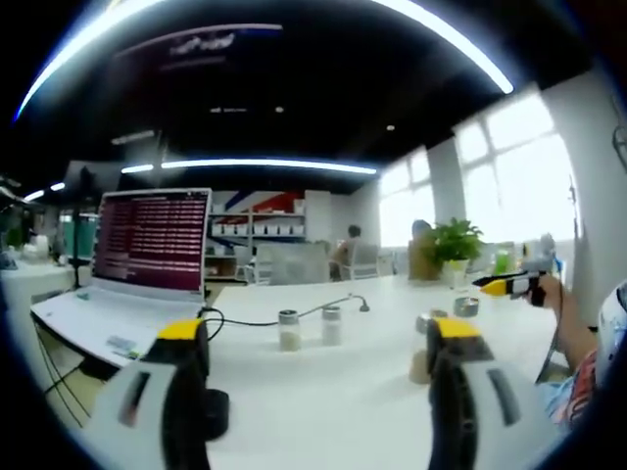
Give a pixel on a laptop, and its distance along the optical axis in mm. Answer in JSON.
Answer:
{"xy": [147, 259], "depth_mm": 319}

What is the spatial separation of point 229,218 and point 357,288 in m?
4.747

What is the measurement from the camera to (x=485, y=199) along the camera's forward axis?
6.534ft

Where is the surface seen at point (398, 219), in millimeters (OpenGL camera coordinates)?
(1609, 256, -3929)

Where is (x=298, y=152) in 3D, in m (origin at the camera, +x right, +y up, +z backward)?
(-0.383, 1.493, -3.597)

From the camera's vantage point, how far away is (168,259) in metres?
0.336

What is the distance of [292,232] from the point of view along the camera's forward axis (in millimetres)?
5243

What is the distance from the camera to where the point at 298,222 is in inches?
210.41

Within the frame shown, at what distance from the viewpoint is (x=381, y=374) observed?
11.43 inches

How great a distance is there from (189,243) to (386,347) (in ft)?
1.585

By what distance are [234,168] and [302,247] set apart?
371.5cm

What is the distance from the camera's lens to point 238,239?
16.285ft

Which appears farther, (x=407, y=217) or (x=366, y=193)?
(x=366, y=193)

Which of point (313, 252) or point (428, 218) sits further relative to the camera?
point (428, 218)

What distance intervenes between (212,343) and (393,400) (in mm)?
410

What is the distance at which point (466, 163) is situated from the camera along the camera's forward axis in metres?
2.232

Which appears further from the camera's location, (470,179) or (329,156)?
(329,156)

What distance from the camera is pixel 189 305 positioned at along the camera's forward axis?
1.021 ft
